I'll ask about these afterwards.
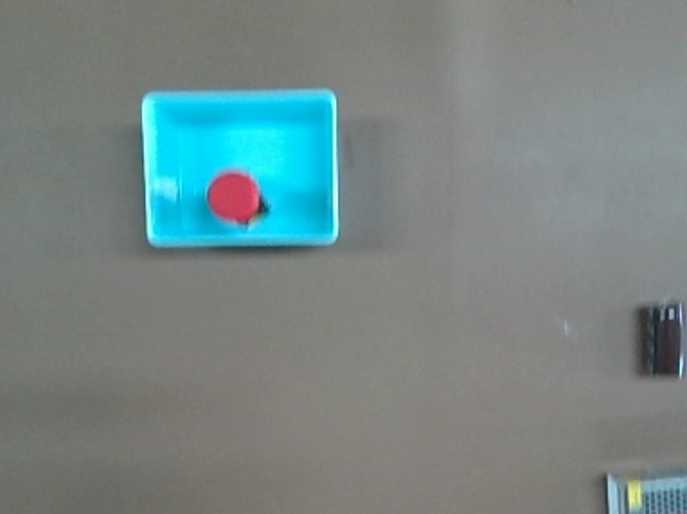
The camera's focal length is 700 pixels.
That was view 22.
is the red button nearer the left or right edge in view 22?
left
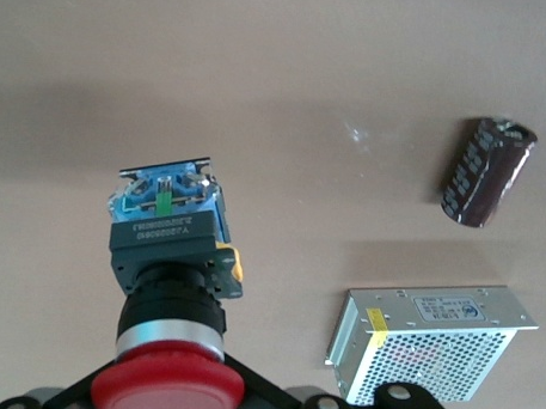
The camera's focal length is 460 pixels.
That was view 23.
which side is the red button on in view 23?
left
